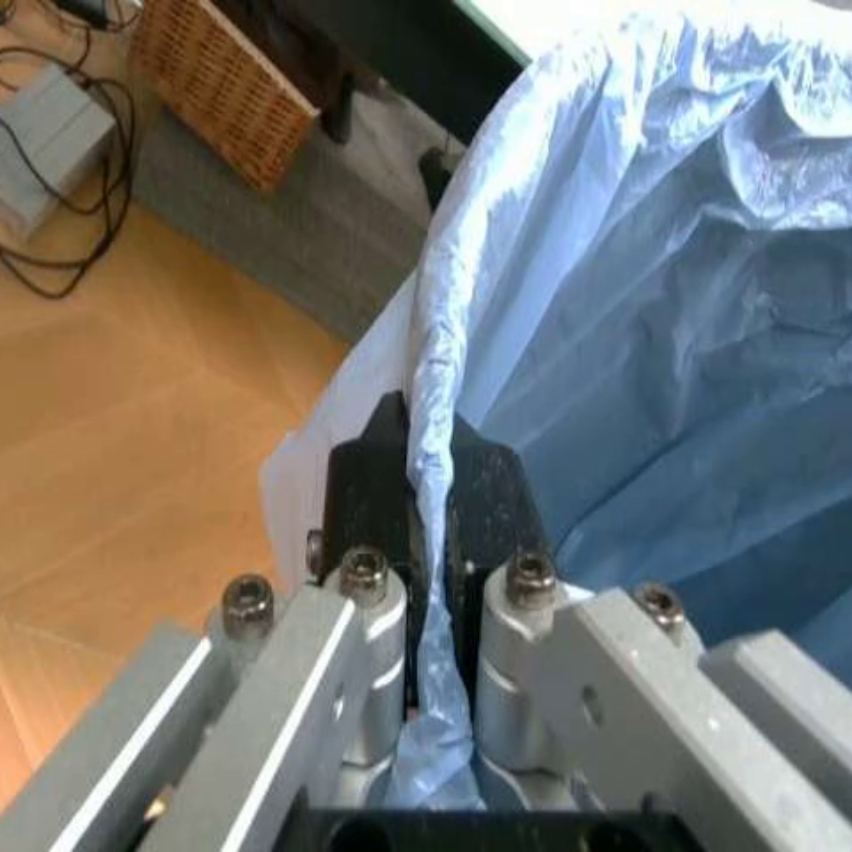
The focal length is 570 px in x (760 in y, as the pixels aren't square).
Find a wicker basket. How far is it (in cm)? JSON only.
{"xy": [219, 84], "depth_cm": 94.0}
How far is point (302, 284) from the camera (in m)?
1.11
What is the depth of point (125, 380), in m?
0.90
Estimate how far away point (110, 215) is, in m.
0.99
